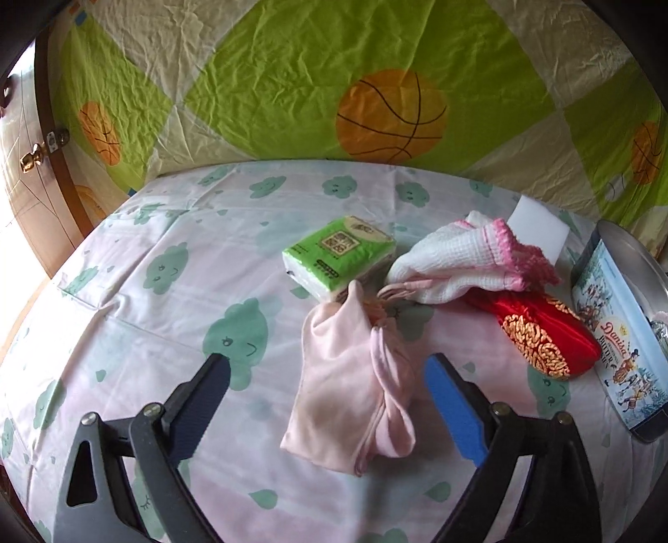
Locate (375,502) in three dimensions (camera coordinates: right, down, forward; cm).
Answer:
(2.3, 10.4, 8.8)

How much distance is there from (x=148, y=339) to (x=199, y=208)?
19.1cm

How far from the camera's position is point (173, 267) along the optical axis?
207mm

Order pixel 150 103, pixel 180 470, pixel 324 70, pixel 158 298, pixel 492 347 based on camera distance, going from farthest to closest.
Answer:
pixel 150 103
pixel 324 70
pixel 158 298
pixel 492 347
pixel 180 470

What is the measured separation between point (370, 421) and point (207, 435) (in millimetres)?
88

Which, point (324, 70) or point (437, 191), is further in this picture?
point (437, 191)

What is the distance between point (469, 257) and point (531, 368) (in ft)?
0.337

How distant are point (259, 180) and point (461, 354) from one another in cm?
32.6

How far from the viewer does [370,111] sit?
0.876 feet

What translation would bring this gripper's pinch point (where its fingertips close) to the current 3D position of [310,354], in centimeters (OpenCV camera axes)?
(-0.9, 0.6, 1.7)

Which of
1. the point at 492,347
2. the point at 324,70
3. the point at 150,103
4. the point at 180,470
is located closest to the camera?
the point at 180,470

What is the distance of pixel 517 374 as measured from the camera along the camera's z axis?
12.6 centimetres

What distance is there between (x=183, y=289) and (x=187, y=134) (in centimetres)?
30.0

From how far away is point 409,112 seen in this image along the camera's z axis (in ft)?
0.846

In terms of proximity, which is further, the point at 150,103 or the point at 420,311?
the point at 150,103

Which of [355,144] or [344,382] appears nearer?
[344,382]

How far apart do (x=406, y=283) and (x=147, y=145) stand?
0.486 m

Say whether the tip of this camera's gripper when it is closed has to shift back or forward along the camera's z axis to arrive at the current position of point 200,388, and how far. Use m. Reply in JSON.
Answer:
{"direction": "back", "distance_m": 0.050}

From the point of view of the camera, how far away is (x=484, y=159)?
293mm

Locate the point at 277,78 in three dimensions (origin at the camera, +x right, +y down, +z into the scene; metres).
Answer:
(-0.064, -0.266, 0.245)

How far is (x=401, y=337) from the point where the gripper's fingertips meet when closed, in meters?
0.052

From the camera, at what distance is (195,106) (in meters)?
0.277

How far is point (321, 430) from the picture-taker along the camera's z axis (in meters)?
0.108

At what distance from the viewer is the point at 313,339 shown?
153 millimetres

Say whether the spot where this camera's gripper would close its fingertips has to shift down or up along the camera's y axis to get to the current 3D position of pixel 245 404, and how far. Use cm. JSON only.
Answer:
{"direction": "down", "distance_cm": 3.2}

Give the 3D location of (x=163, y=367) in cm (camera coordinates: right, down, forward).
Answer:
(-10.9, 5.5, 14.0)

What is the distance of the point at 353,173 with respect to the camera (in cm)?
32.8
